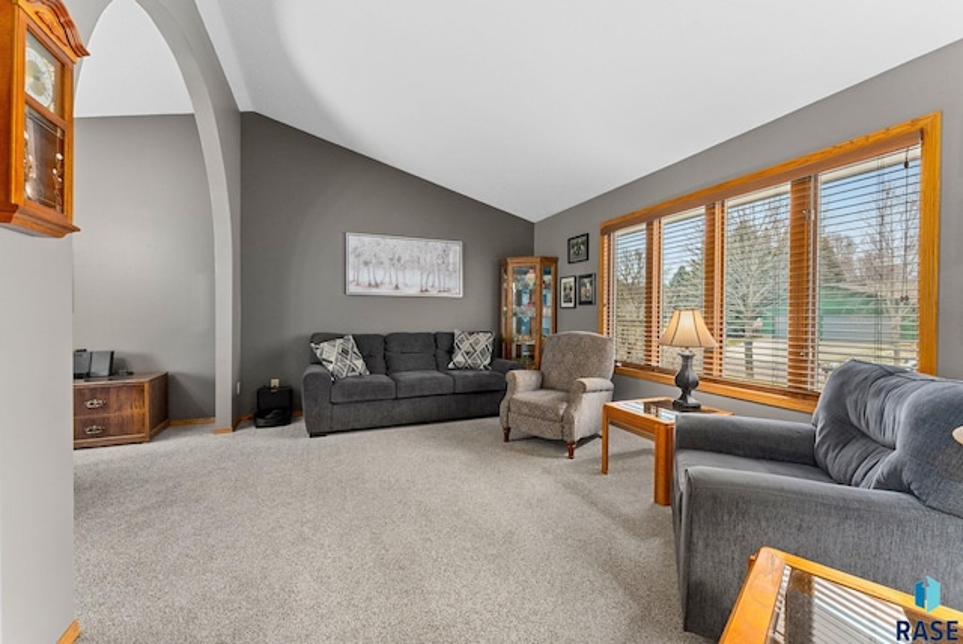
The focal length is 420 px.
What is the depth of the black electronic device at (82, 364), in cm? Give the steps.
Edges: (82, 349), (81, 378)
Actual span ≈ 25.8 cm
Apparent span = sqrt((82 - 81)^2 + (378 - 349)^2) = 29 px
Distance from the camera = focal length * actual span / apparent span = 420 * 25.8 / 29 = 373.7 cm
